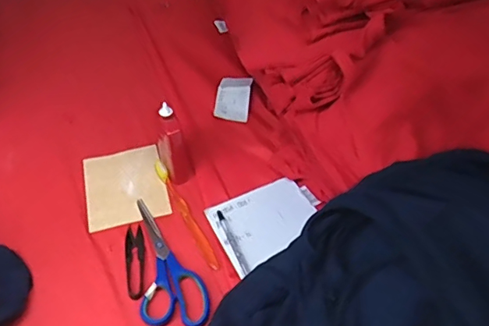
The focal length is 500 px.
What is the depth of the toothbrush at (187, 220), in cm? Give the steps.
Edge pixels: (156, 162), (218, 270)
True size across the view: about 15.7 cm
Size in pixels = sqrt((218 - 156)^2 + (270 - 162)^2) = 125 px
Distance from the camera = focal length * true size / size in pixels = 500 * 15.7 / 125 = 62.8 cm
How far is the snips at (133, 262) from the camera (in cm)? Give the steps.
Edge pixels: (136, 226), (136, 300)
True size across the view: about 8.9 cm
Size in pixels = 300 - 226 = 74 px
Distance from the camera = focal length * true size / size in pixels = 500 * 8.9 / 74 = 60.1 cm
